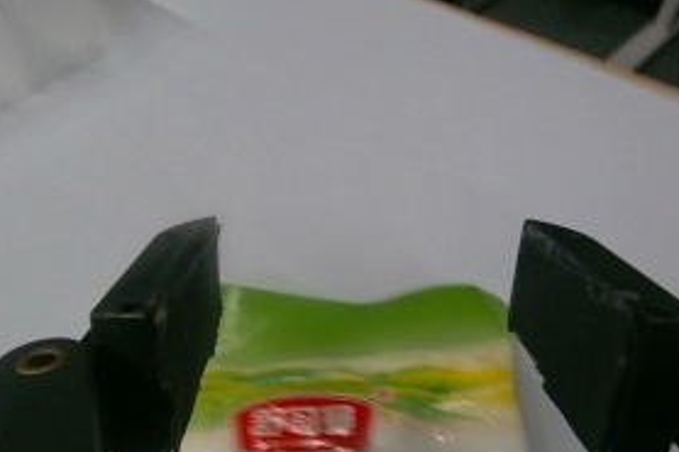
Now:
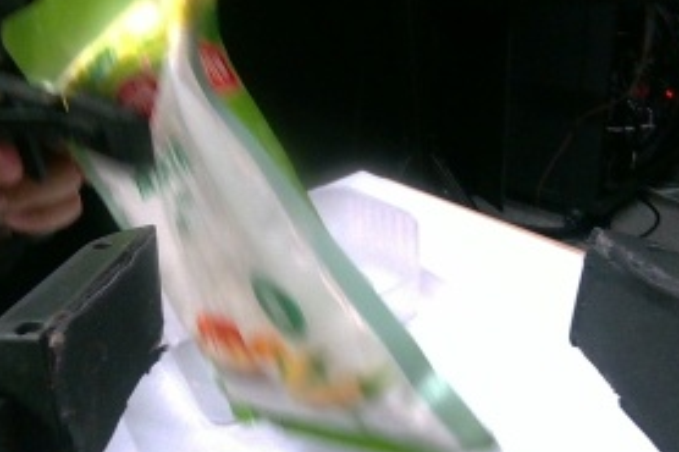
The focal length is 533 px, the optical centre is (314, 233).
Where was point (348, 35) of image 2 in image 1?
out of view
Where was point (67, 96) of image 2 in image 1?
out of view
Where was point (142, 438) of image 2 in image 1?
out of view
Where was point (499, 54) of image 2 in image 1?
out of view
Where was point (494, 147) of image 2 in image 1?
out of view
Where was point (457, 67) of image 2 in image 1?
out of view
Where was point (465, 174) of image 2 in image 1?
out of view
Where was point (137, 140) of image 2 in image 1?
moved
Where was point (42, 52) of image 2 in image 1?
out of view
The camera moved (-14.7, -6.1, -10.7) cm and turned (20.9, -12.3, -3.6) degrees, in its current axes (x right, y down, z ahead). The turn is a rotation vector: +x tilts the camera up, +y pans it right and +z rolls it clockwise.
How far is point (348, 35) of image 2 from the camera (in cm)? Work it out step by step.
Same point in image 1: out of view, so can't triangulate
Depth ≈ 142.5 cm
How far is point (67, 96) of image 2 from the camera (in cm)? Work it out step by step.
Same point in image 1: out of view, so can't triangulate
Depth ≈ 21.4 cm
